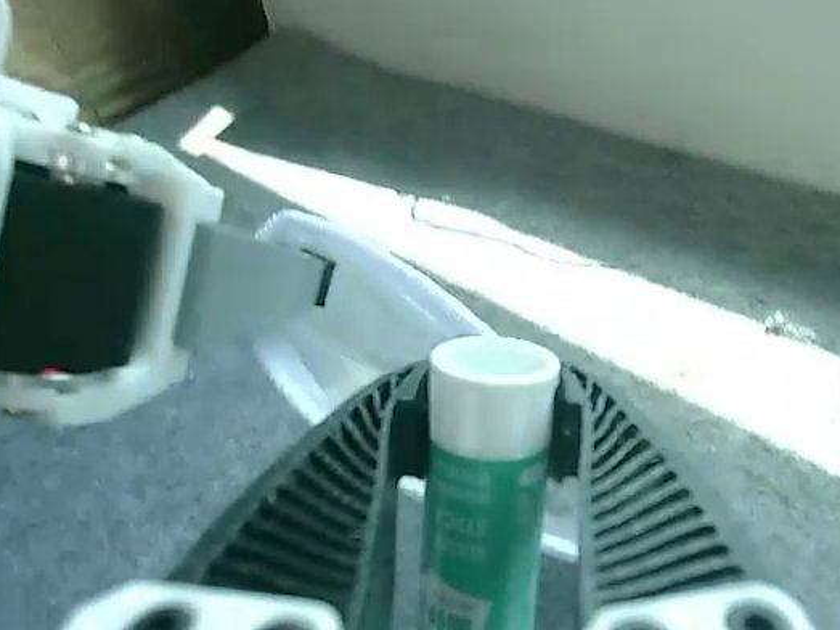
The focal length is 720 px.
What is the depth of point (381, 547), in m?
0.089
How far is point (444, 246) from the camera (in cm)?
49.9
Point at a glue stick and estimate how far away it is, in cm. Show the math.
Position in the image: (487, 518)
Edges: (426, 480), (544, 484)
Size in pixels = sqrt((544 - 426)^2 + (484 - 480)^2) = 118 px
Actual size: about 1.9 cm
Depth = focal length * actual size / size in pixels = 720 * 1.9 / 118 = 11.6 cm
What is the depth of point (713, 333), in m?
0.420
